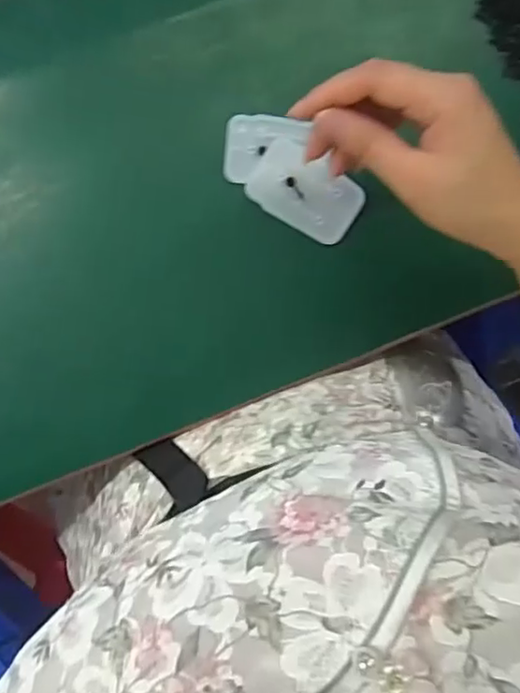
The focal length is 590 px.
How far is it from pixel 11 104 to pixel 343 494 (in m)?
0.301

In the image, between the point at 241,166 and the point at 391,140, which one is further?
the point at 241,166

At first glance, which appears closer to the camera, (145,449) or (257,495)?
(257,495)

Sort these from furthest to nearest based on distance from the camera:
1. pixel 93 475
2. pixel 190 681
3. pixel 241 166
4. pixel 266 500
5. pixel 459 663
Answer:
pixel 93 475
pixel 241 166
pixel 266 500
pixel 190 681
pixel 459 663

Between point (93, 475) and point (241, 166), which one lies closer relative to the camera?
point (241, 166)

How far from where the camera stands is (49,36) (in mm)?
345

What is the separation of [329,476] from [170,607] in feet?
0.254

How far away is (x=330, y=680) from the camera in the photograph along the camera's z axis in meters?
0.202

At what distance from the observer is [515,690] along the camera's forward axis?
7.12 inches

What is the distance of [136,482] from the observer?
39.6 cm

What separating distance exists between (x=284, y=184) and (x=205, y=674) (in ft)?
0.866

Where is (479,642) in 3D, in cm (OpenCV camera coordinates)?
(6.7, 9.0, 19.5)

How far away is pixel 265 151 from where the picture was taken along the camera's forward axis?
364 millimetres

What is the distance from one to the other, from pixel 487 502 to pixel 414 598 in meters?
0.050

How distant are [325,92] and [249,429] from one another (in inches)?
7.88

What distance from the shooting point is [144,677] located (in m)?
0.222

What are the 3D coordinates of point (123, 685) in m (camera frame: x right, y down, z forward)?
(-0.048, 0.118, 0.223)

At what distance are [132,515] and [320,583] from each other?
0.657 ft

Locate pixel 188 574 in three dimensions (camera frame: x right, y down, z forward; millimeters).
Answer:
(-27, 84, 233)

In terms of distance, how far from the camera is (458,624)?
204mm

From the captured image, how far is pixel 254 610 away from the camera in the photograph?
8.51 inches

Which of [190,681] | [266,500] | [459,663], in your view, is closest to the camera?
[459,663]

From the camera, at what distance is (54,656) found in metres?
0.236
